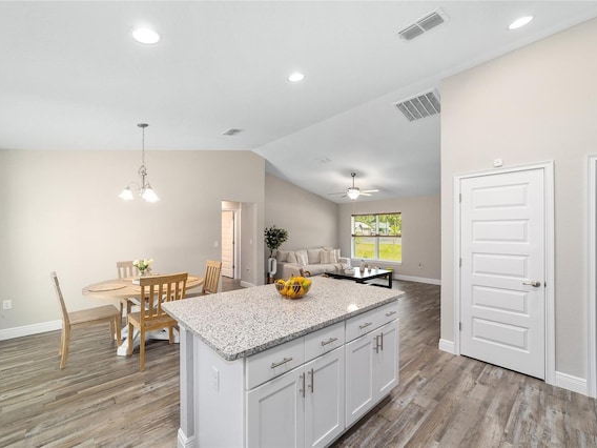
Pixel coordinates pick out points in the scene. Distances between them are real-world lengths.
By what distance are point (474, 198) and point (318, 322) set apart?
95.7 inches

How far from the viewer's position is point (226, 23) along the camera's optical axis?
1.97 metres

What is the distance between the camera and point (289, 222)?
8.76m

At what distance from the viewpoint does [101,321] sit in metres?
3.26

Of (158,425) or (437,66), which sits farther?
(437,66)

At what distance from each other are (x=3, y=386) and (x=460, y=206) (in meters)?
4.84

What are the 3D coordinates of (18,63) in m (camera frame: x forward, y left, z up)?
(2.08, 1.97, 1.13)

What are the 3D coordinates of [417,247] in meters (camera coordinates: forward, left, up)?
(8.08, -3.30, -0.65)

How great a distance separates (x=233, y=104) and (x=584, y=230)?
363cm

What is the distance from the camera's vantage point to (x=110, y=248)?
458cm

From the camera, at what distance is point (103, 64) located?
2239mm

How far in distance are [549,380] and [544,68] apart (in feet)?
9.36

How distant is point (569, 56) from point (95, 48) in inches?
150

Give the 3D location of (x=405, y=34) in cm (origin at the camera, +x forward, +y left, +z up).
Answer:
(234, -85, 152)

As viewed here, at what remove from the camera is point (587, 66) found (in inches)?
97.2

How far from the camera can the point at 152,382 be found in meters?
2.74

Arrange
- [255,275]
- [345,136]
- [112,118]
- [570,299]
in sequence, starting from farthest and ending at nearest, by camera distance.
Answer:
[255,275]
[345,136]
[112,118]
[570,299]

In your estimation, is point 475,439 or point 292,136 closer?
point 475,439

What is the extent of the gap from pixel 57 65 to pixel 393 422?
3597 millimetres

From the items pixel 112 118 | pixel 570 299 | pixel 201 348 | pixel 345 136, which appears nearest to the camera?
pixel 201 348

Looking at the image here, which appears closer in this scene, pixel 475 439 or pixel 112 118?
pixel 475 439

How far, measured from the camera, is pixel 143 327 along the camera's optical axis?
9.98 feet

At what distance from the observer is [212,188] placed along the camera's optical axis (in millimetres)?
5786
